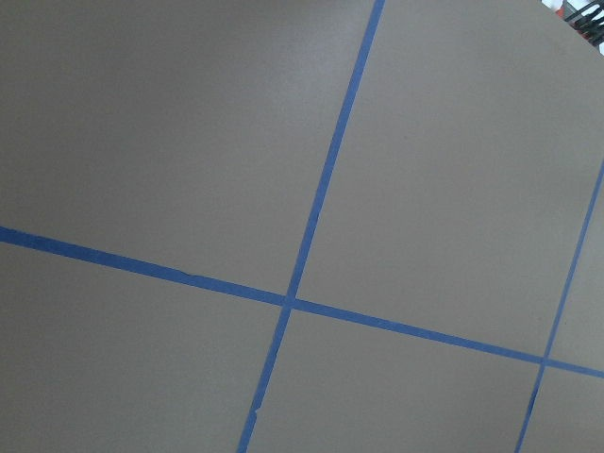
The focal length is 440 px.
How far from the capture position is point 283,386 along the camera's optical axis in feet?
1.334

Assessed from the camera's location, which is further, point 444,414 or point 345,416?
point 444,414

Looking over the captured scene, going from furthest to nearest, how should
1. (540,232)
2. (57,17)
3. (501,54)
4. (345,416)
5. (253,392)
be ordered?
(540,232) > (501,54) > (345,416) > (253,392) > (57,17)

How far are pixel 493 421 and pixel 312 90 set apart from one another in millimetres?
457

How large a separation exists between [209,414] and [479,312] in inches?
12.74

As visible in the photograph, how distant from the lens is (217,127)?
13.89 inches

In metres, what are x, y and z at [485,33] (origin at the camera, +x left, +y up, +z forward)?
(-0.195, 0.208, 0.466)

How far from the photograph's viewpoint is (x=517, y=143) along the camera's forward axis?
50.8 cm

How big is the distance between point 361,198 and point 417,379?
0.215 m

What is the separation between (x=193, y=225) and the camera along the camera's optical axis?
35.3cm

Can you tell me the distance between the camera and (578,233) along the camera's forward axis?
58.0cm

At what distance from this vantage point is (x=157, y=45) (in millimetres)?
326

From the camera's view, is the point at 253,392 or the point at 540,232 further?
the point at 540,232

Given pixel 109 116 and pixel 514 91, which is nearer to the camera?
pixel 109 116

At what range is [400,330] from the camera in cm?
46.2

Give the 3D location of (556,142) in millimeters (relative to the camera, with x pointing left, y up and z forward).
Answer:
(-312, 106, 538)

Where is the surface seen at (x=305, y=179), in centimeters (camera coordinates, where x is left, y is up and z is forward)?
(-0.2, 4.4, 39.3)

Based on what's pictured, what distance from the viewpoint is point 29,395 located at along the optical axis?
31.4cm

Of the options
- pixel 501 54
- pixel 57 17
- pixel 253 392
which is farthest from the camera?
pixel 501 54

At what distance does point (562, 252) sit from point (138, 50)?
0.544 metres

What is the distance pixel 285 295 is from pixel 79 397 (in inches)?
7.06

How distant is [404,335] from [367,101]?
0.243 m

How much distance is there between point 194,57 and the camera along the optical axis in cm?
33.9
